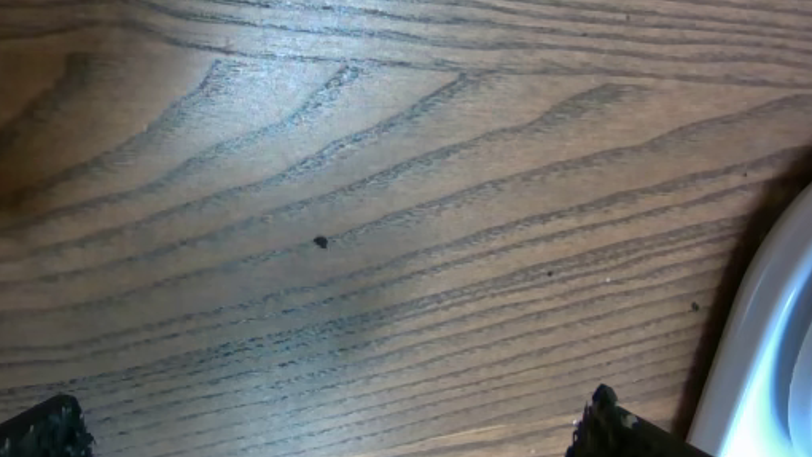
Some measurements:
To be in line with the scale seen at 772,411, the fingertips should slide 16 cm to the right.
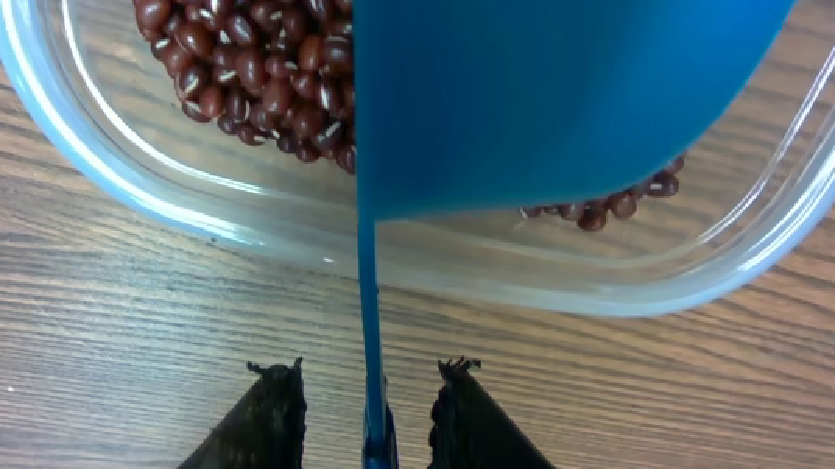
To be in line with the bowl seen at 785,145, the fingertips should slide 14 cm to the right.
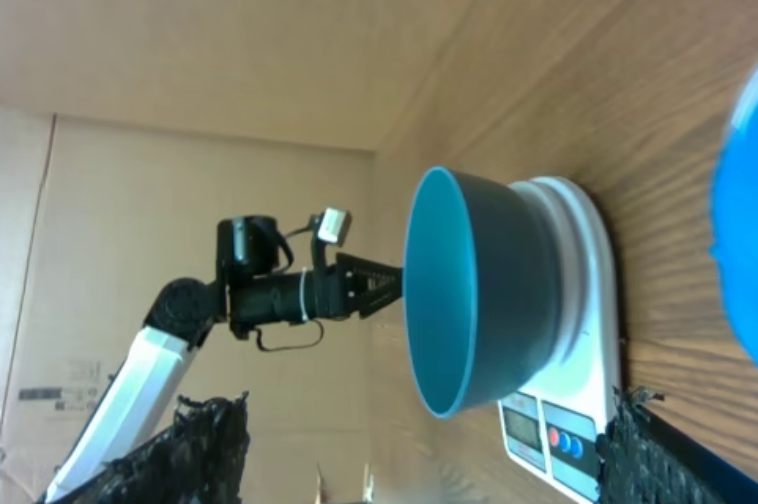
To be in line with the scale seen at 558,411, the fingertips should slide 8 cm to the right.
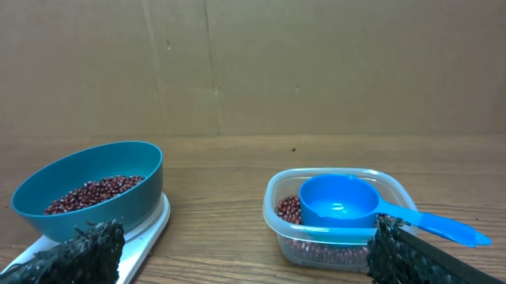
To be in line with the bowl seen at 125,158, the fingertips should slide 20 cm to the left.
